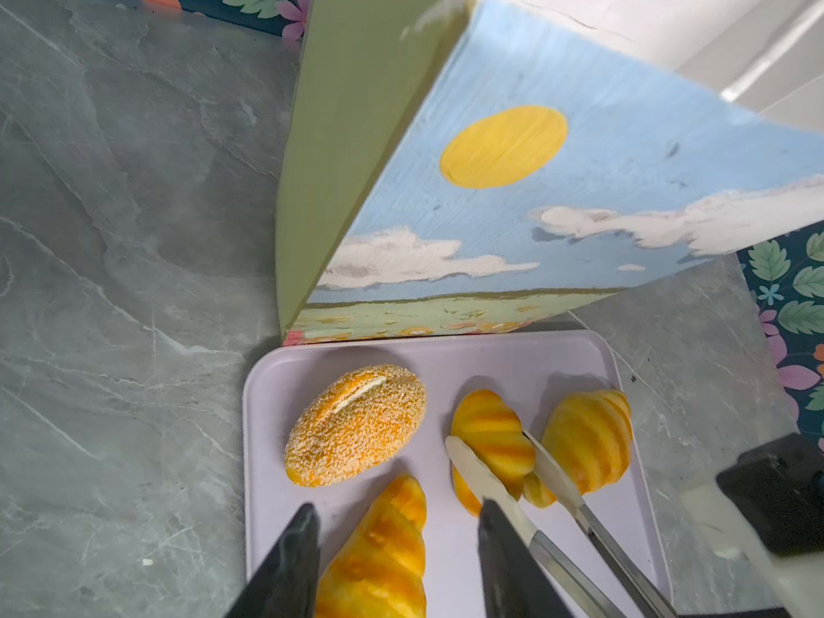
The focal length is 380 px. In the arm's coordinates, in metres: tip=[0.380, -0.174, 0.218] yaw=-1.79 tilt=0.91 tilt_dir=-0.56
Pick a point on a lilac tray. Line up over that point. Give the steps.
Lilac tray: pixel (533, 366)
Where the gripper would land: (285, 488)
Gap right in the image ≈ 0.232 m
Gap up in the image ≈ 0.100 m
Image right, in the arm's axes = (cos(yaw), sin(yaw)) = (cos(-1.79), sin(-1.79)) = (-0.217, -0.976)
Image up, in the arm's axes = (-sin(yaw), cos(yaw)) = (0.976, -0.217)
Move = gap right × image right + gap up × image up = 0.232 × (-0.217, -0.976) + 0.100 × (0.976, -0.217) = (0.047, -0.248) m
Target = tip + move = (0.380, -0.174) + (0.047, -0.248) = (0.427, -0.422) m
Distance to move = √(0.047² + (-0.248)²) = 0.252 m
Lined up to begin with (within 0.02 m)? 0.252 ≥ 0.02, so no
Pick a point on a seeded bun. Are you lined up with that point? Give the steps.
Seeded bun: pixel (358, 424)
Where the gripper would land: (285, 488)
Gap right in the image ≈ 0.035 m
Gap up in the image ≈ 0.037 m
Image right, in the arm's axes = (cos(yaw), sin(yaw)) = (cos(-1.79), sin(-1.79)) = (-0.217, -0.976)
Image up, in the arm's axes = (-sin(yaw), cos(yaw)) = (0.976, -0.217)
Move = gap right × image right + gap up × image up = 0.035 × (-0.217, -0.976) + 0.037 × (0.976, -0.217) = (0.029, -0.042) m
Target = tip + move = (0.380, -0.174) + (0.029, -0.042) = (0.409, -0.216) m
Distance to move = √(0.029² + (-0.042)²) = 0.051 m
Lined up (within 0.02 m)? 0.051 ≥ 0.02, so no
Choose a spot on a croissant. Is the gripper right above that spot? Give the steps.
Croissant: pixel (369, 597)
Where the gripper would land: (285, 488)
Gap right in the image ≈ 0.051 m
Gap up in the image ≈ -0.057 m
Image right, in the arm's axes = (cos(yaw), sin(yaw)) = (cos(-1.79), sin(-1.79)) = (-0.217, -0.976)
Image up, in the arm's axes = (-sin(yaw), cos(yaw)) = (0.976, -0.217)
Move = gap right × image right + gap up × image up = 0.051 × (-0.217, -0.976) + (-0.057) × (0.976, -0.217) = (-0.067, -0.037) m
Target = tip + move = (0.380, -0.174) + (-0.067, -0.037) = (0.313, -0.211) m
Distance to move = √((-0.067)² + (-0.037)²) = 0.077 m
Lined up (within 0.02 m)? 0.077 ≥ 0.02, so no
